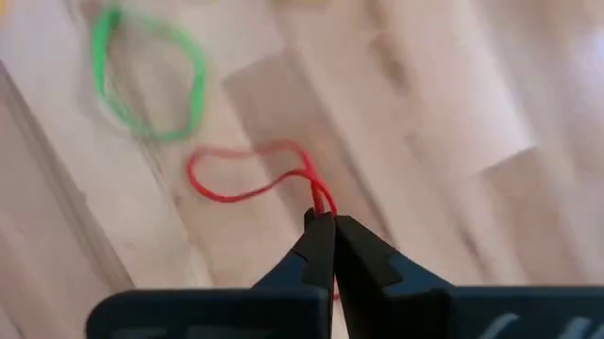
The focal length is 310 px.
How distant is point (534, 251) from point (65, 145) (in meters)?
0.253

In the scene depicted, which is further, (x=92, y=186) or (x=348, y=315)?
(x=92, y=186)

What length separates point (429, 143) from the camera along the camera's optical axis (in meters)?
0.159

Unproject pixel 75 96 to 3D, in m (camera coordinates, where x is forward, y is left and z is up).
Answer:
(0.150, 0.115, 0.036)

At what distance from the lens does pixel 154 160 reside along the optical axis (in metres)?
0.155

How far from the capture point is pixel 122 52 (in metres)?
0.149

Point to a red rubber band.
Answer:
(241,177)

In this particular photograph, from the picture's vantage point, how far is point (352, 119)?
15.7cm

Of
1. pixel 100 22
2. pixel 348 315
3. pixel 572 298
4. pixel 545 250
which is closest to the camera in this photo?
pixel 572 298

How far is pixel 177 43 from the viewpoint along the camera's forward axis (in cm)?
15.0

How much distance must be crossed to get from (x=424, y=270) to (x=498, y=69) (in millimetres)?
139

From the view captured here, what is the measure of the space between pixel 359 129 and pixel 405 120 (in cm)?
2.4

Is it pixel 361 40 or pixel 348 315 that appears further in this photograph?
pixel 361 40

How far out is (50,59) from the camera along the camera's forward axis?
5.83 inches

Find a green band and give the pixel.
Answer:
[146,85]

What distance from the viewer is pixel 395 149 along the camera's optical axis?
159 millimetres

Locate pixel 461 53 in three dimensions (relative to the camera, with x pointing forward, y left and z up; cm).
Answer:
(15.6, -7.9, 6.0)

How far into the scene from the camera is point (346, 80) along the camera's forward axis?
0.155 meters
